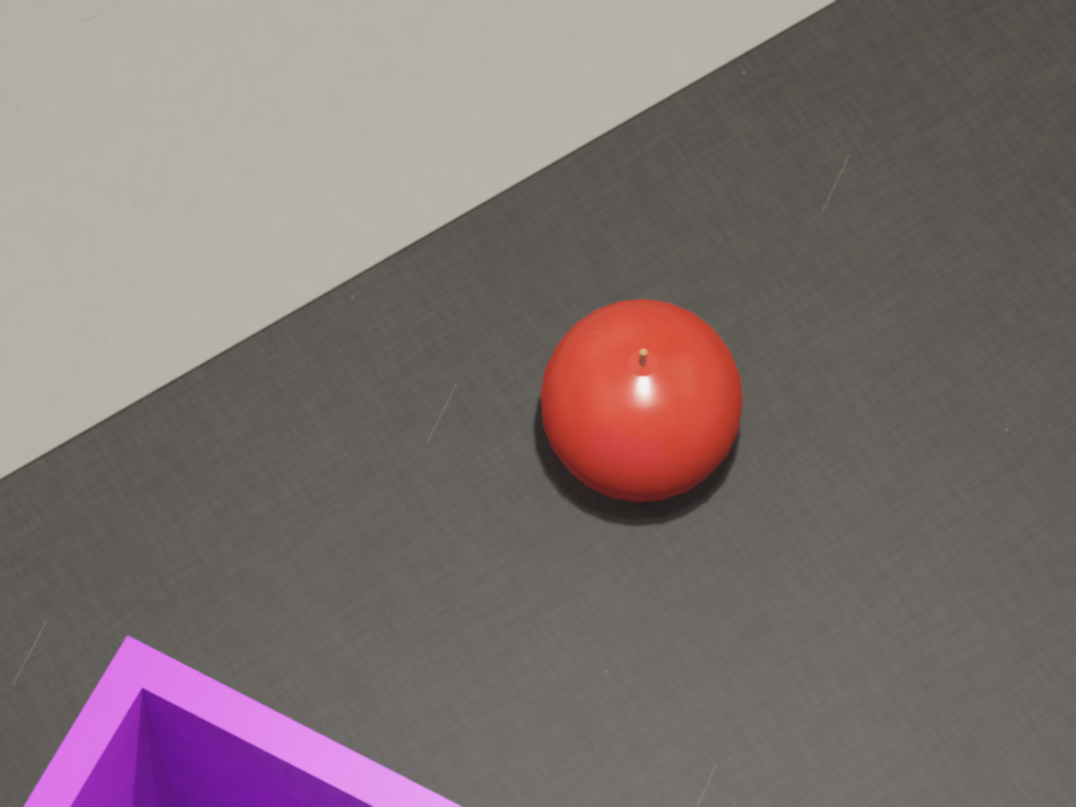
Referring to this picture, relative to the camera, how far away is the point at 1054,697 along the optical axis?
1.50 m

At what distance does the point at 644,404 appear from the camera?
4.848 ft

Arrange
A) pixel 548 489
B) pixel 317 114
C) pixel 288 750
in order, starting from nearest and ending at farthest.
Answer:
pixel 288 750 → pixel 548 489 → pixel 317 114

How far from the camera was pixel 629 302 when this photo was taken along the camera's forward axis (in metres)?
1.50

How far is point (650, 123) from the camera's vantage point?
1594mm

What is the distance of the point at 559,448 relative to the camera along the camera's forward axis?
4.926 feet

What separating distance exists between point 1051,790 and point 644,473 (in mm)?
184

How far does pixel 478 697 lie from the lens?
150.5 cm

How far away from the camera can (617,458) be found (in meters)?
1.48

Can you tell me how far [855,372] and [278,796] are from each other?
312 mm

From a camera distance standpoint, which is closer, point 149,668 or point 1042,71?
point 149,668

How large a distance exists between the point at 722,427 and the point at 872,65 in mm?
188

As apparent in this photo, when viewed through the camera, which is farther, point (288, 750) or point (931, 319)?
point (931, 319)

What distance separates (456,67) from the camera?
92.56 inches

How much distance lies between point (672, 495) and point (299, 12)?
2.996ft

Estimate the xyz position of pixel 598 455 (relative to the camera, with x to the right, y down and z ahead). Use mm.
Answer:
(22, 18, 1487)

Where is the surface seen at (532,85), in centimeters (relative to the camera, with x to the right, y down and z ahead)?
(-0.3, -17.9, 234.6)

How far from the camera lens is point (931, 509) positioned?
153.2 centimetres

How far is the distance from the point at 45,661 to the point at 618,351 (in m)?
0.24

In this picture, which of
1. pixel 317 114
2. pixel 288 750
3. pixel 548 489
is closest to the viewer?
pixel 288 750

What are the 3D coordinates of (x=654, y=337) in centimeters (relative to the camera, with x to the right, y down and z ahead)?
(4.1, -2.3, 148.7)

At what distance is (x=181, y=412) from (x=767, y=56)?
0.872 feet
